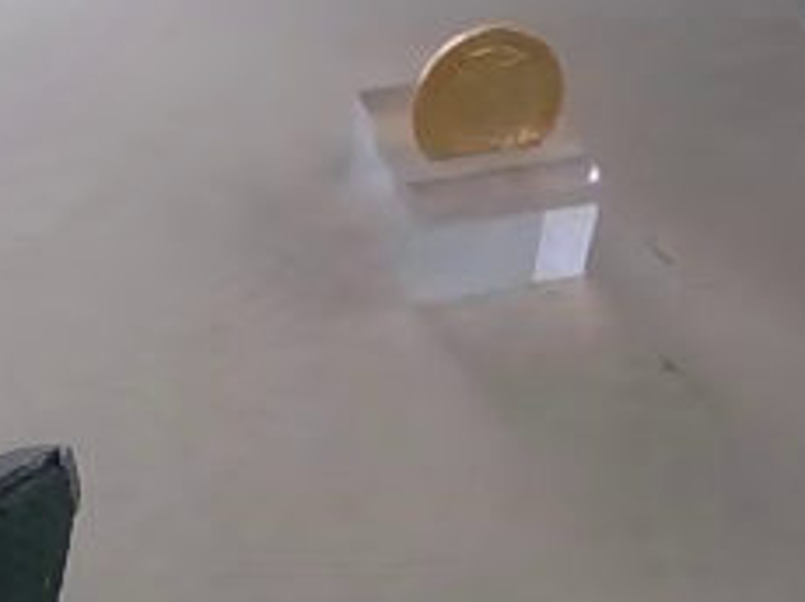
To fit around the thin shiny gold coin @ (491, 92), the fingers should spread two centimetres.
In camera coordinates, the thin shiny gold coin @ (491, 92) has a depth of twenty-one centimetres.
